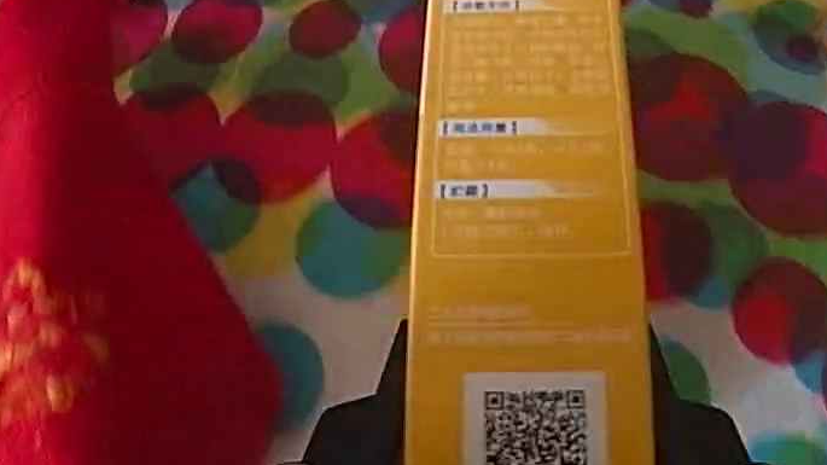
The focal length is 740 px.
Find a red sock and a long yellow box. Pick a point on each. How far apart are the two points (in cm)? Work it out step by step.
Red sock: pixel (115, 385), depth ≈ 9.4 cm
Long yellow box: pixel (531, 429), depth ≈ 8.0 cm
Difference in the image plane ≈ 6.2 cm
Depth difference = 9.4 − 8.0 = 1.4 cm
Total distance = √(difference in the image plane² + depth difference²) = √(6.2² + 1.4²) = 6.4 cm
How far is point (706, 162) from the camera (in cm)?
16.5
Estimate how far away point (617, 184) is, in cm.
9.5
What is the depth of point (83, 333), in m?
0.09
